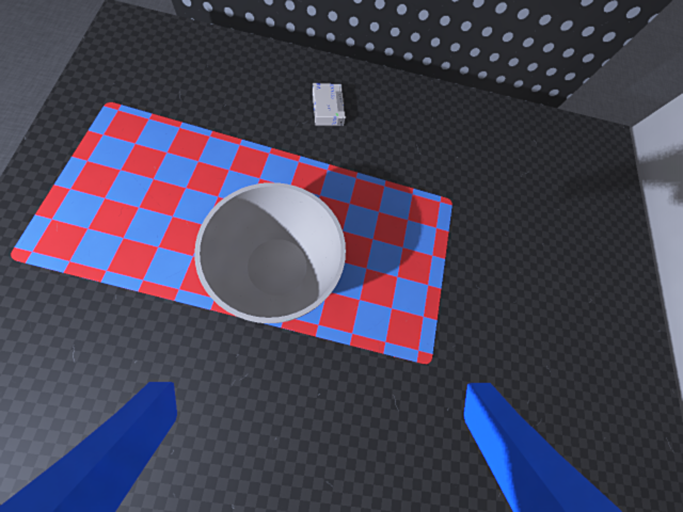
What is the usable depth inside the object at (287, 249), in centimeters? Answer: 6 centimeters
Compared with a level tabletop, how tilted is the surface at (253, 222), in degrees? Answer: 56°
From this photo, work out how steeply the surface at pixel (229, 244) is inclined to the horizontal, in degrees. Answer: 57°
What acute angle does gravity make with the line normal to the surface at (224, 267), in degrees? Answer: 58°
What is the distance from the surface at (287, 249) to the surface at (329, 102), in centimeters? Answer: 21 centimeters
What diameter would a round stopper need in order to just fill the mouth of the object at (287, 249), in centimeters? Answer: 12 centimeters
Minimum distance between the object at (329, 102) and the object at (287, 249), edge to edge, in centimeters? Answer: 14 centimeters
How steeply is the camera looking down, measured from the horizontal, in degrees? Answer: 71°
